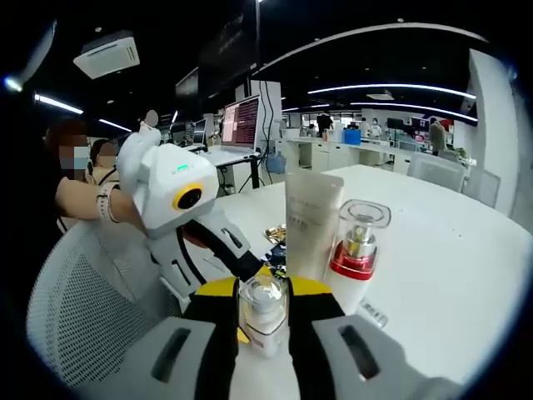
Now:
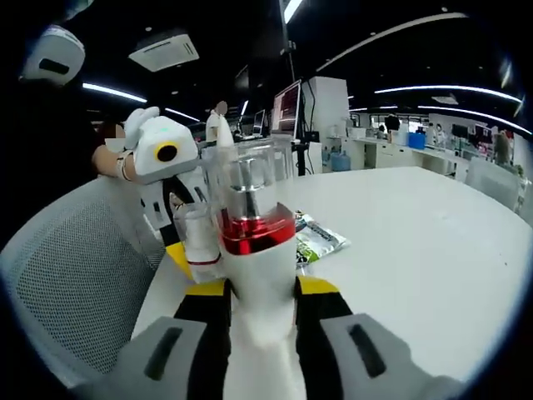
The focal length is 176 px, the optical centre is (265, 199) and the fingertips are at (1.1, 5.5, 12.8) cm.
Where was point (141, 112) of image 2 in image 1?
[140, 139]
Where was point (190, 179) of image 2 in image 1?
[211, 220]
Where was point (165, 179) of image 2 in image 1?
[180, 226]
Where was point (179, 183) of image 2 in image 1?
[199, 227]
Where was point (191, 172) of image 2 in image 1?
[210, 211]
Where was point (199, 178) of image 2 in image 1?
[221, 217]
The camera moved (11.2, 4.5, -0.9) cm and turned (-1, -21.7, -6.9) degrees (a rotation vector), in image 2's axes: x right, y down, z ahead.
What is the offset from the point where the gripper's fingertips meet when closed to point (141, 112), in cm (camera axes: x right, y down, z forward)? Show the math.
Match in image 1: (140, 139)
Lens distortion: too large to triangulate
Depth ≈ 15.9 cm
Right of the camera ≈ -15.3 cm
Down from the camera ≈ -10.8 cm
Offset = (right, down, depth) - fingertips = (-15.3, -10.8, 15.9) - (1.1, 5.5, 12.8) = (-16.4, -16.3, 3.1) cm
Between the fingers? no
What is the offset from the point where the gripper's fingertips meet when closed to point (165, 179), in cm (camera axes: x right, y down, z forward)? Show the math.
Match in image 1: (180, 226)
Lens distortion: too large to triangulate
Depth ≈ 19.0 cm
Right of the camera ≈ -12.2 cm
Down from the camera ≈ -2.5 cm
Offset = (right, down, depth) - fingertips = (-12.2, -2.5, 19.0) - (1.1, 5.5, 12.8) = (-13.3, -8.0, 6.2) cm
Between the fingers? no
